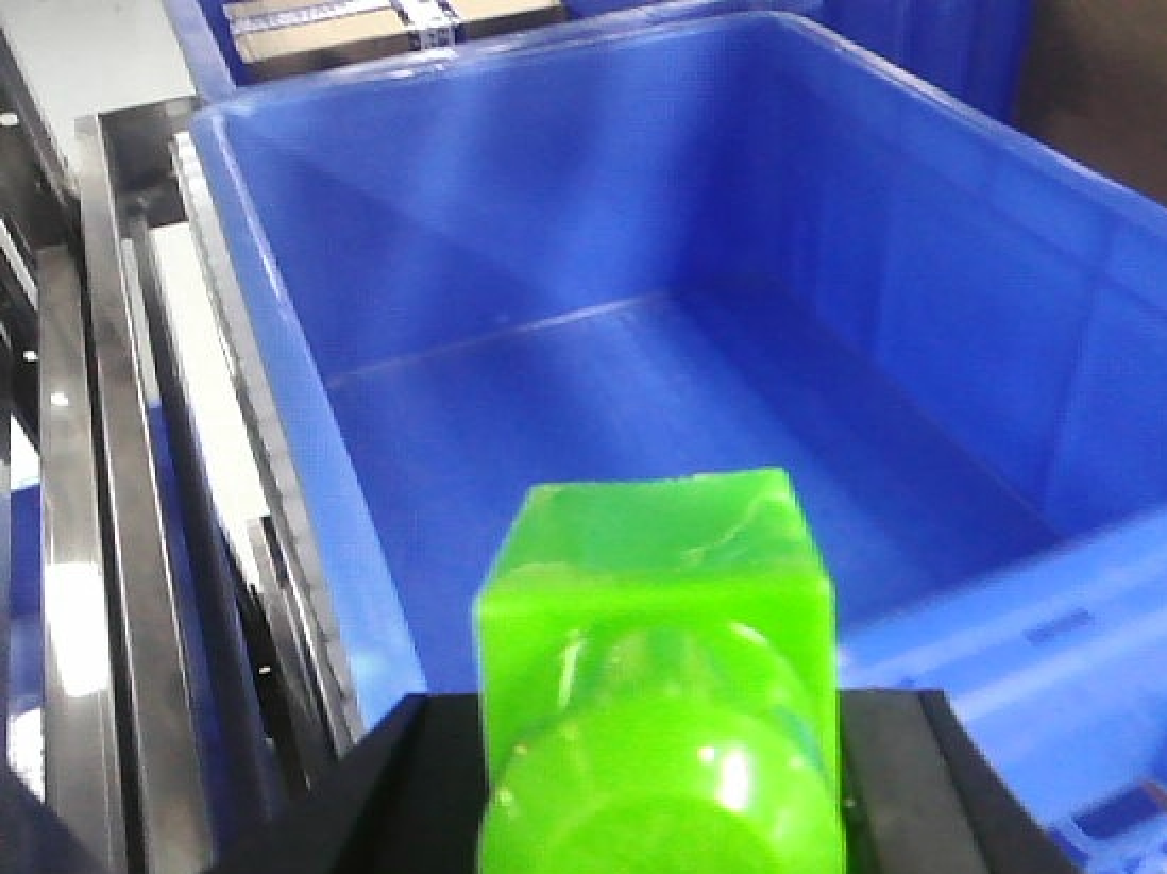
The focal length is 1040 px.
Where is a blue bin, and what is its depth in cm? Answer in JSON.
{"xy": [696, 245], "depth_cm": 66.5}
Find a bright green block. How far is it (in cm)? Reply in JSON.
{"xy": [664, 862], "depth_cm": 7.6}
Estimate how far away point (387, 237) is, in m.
0.586
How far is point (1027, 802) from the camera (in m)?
0.360
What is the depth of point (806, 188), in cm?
59.6
